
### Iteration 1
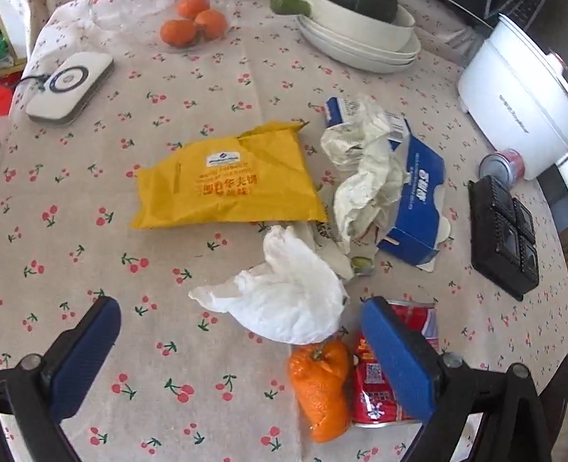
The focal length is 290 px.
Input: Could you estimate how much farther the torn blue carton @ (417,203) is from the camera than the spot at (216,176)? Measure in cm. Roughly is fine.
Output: 3 cm.

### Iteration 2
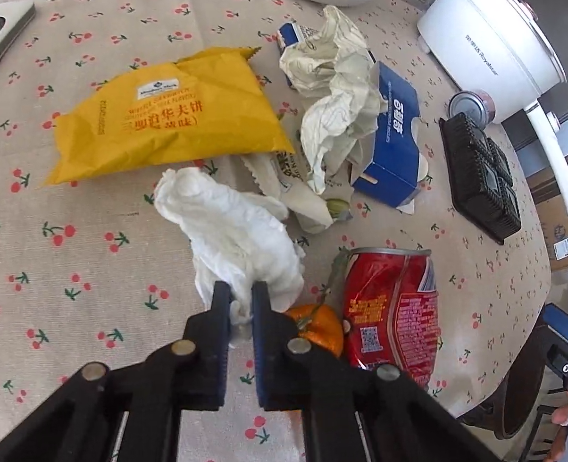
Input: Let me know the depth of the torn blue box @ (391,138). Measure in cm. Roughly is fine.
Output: 18 cm.
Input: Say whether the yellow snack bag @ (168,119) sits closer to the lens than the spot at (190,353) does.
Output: No.

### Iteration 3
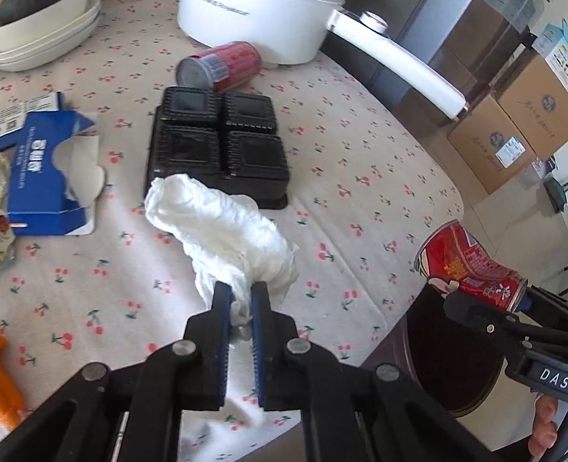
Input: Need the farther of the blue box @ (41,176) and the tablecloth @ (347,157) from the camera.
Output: The tablecloth.
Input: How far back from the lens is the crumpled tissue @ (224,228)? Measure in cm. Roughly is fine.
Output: 12 cm.
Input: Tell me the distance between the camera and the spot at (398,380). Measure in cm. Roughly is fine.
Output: 7 cm.
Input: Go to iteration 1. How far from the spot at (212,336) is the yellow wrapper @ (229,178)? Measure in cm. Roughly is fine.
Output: 10 cm.
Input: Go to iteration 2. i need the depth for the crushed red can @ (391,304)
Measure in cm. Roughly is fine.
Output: 14 cm.

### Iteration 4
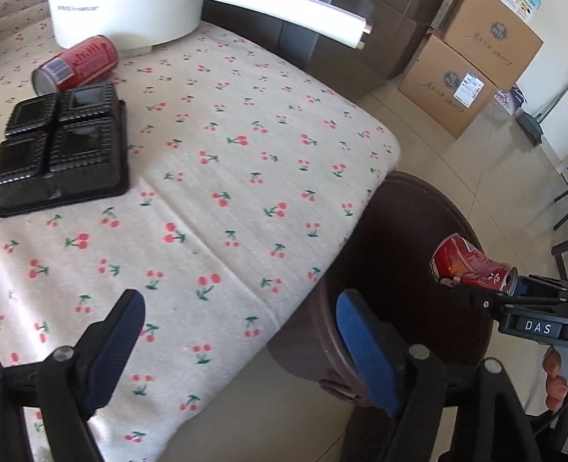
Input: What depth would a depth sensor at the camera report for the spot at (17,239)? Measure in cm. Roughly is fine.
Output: 14 cm.
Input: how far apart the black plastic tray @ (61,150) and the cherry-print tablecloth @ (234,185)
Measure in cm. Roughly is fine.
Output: 13 cm.
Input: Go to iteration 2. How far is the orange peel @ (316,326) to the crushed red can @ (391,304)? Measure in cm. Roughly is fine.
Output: 4 cm.
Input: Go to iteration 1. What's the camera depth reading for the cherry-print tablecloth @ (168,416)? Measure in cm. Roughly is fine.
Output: 14 cm.
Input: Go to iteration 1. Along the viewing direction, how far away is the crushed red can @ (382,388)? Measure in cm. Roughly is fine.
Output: 15 cm.
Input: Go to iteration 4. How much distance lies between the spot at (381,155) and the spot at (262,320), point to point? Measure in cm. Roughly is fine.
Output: 21 cm.
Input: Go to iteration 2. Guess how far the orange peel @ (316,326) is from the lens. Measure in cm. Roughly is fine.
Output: 13 cm.
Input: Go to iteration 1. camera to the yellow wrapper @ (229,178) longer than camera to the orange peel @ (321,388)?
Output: Yes.
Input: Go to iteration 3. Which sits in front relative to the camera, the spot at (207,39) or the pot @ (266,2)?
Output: The pot @ (266,2).
